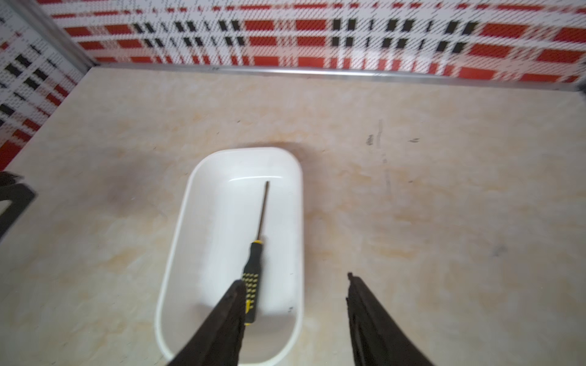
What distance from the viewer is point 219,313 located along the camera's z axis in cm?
7.6

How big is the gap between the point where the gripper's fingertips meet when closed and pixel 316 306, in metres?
0.20

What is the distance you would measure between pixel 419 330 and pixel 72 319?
483 millimetres

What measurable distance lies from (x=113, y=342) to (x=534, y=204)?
2.020ft

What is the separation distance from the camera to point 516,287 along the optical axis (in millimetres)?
252

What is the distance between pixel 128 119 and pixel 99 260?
1.043 ft

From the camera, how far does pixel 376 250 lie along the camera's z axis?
0.940ft

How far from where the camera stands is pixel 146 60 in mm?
552

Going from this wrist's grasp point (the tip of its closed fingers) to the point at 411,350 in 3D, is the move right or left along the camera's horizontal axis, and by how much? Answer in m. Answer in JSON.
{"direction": "right", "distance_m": 0.031}

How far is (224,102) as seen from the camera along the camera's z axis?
483 mm

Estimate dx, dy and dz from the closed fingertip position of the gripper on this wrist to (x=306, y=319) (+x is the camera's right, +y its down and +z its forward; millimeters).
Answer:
(18, 118, 168)

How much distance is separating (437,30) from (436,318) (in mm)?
452

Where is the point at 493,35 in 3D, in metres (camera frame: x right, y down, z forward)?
(0.362, -0.242, 0.369)

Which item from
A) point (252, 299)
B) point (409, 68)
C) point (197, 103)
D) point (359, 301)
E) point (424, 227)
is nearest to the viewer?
point (359, 301)

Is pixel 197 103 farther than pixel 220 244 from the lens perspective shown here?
Yes

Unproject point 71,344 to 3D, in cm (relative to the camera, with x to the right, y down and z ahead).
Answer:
(-31.3, 22.0, 28.9)

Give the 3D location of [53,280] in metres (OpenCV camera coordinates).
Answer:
(-0.393, 0.157, 0.335)

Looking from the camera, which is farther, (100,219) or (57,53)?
(57,53)

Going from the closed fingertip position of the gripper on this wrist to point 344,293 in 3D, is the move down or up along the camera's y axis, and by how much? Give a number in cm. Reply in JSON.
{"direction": "down", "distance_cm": 9.1}

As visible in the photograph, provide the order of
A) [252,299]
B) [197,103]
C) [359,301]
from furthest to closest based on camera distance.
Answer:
1. [197,103]
2. [252,299]
3. [359,301]

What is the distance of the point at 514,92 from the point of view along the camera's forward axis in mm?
383

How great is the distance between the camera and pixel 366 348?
0.213 feet

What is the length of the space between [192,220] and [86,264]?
226 mm

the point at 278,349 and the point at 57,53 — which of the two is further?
the point at 57,53

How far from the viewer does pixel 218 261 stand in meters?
0.30

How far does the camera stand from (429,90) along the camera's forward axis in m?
0.41

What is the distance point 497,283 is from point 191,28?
69.0cm
